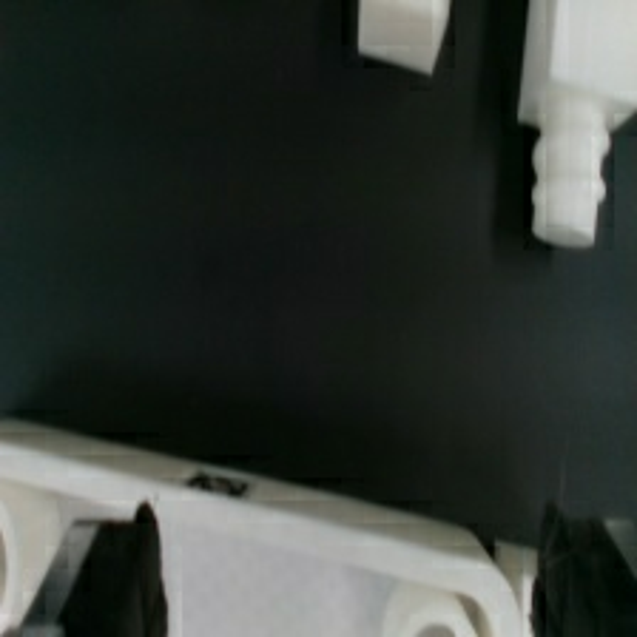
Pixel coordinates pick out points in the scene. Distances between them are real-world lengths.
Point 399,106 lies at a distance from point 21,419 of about 17.3 cm.
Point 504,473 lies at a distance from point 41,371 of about 19.1 cm.
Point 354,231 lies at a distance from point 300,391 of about 4.2 cm.
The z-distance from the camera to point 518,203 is 17.7 cm.
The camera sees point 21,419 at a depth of 18.9 cm.
